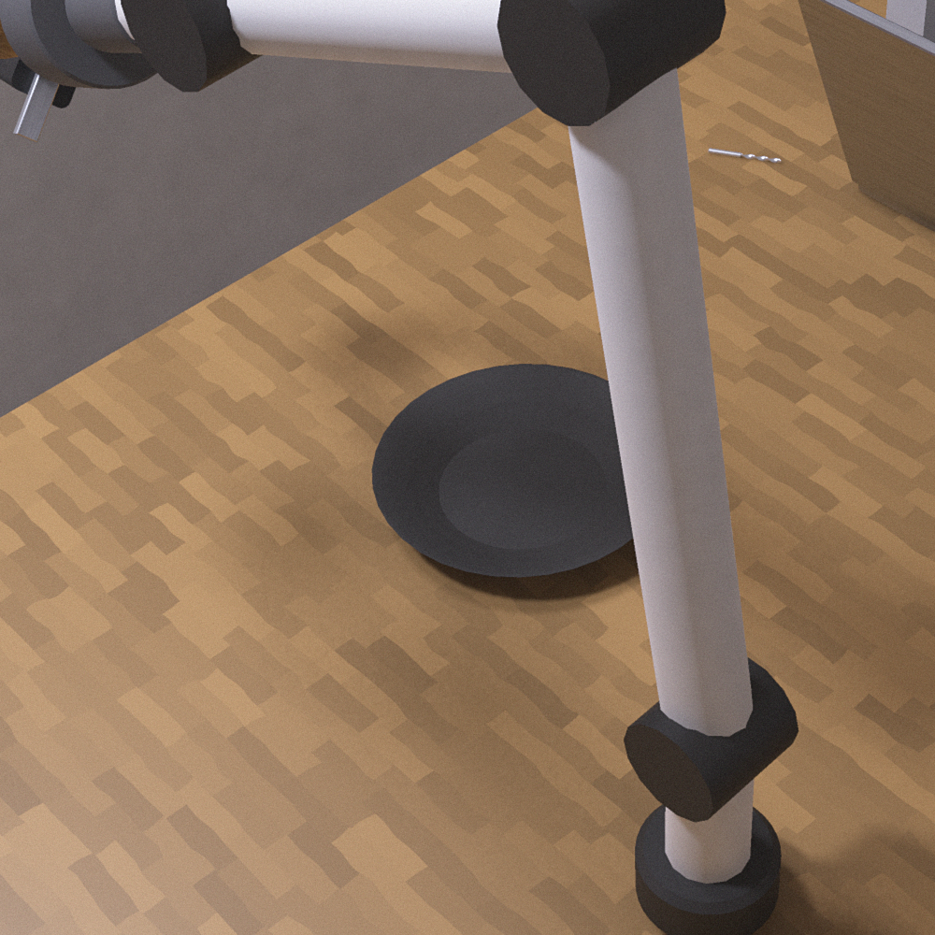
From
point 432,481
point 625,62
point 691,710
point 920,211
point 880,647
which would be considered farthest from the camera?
point 920,211

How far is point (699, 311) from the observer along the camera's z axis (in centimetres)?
78.0

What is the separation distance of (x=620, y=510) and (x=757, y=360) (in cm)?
16.1

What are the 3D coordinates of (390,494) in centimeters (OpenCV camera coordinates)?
(-4.4, 1.5, 120.1)

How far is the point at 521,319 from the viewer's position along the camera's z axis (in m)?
1.33

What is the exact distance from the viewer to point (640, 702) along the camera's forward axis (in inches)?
43.56

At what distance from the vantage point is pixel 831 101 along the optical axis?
132.0 centimetres

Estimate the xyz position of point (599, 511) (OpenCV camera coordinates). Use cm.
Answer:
(7.6, 2.6, 120.0)

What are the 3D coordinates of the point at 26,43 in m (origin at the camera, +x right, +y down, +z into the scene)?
(-0.198, -0.191, 0.938)

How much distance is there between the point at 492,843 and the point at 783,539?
259 millimetres

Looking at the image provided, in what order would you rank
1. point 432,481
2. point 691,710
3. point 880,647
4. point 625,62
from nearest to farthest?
point 625,62
point 691,710
point 880,647
point 432,481

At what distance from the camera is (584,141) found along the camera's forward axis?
0.73 metres

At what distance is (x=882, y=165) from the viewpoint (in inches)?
52.75

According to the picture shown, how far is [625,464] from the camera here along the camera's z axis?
2.716ft

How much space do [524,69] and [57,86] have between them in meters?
0.34

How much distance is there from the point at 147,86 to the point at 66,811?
716 mm

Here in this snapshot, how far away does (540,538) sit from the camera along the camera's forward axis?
1.19 metres

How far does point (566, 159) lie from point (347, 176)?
1.365ft

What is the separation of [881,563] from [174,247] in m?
0.77

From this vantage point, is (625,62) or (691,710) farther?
(691,710)

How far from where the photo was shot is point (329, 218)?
183.3 centimetres

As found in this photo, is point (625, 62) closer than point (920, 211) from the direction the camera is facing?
Yes
